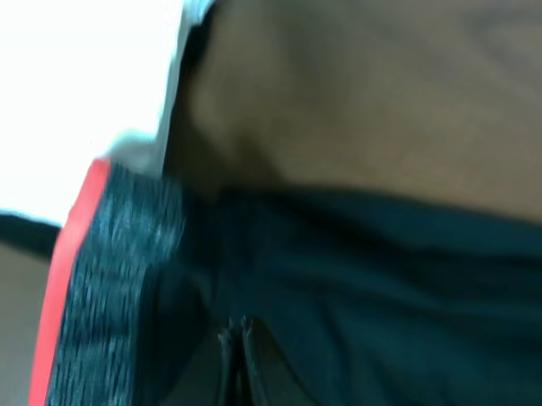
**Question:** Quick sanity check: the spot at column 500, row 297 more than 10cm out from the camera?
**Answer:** yes

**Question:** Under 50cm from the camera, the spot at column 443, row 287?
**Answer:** yes

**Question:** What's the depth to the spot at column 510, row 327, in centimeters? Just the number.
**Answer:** 27.3

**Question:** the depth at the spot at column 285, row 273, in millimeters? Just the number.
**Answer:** 249

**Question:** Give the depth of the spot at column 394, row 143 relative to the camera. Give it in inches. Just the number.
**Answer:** 10.6

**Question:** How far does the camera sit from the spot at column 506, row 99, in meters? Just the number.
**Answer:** 0.286

